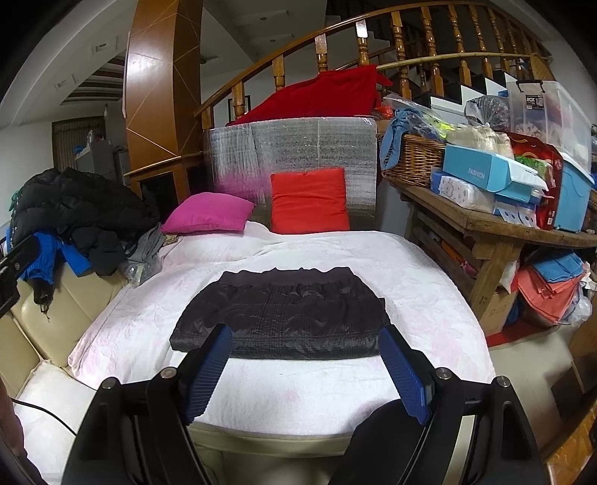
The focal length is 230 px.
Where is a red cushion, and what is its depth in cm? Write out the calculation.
Pixel: (310, 202)
Edges: (271, 204), (345, 199)
Size in the image = sqrt((345 - 271)^2 + (204 - 199)^2) = 74 px
Actual size: about 38.7 cm
Distance from the camera = focal length * actual size / size in the image = 230 * 38.7 / 74 = 120.3 cm
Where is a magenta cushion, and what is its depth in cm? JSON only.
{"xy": [209, 215], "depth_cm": 89.2}
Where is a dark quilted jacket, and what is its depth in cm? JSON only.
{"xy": [284, 317], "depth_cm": 48.7}
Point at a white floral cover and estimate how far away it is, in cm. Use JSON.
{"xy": [284, 396], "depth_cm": 39.7}
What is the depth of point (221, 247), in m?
0.910
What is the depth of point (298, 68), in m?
3.100
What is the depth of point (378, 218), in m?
1.336
